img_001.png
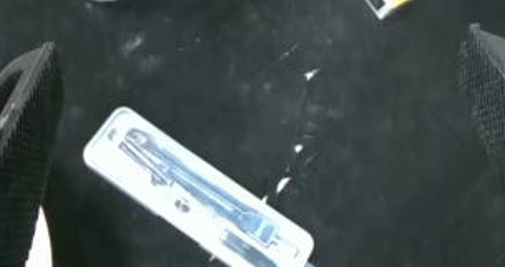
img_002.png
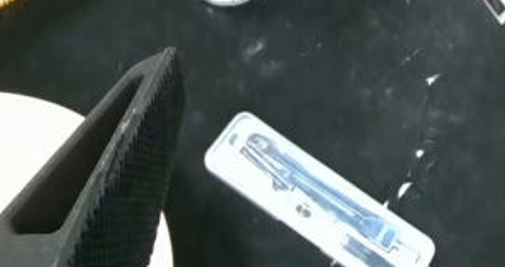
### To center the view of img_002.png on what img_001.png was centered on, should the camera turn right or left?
right

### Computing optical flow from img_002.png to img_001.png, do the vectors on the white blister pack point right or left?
left

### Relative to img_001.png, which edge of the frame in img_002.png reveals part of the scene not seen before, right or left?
left

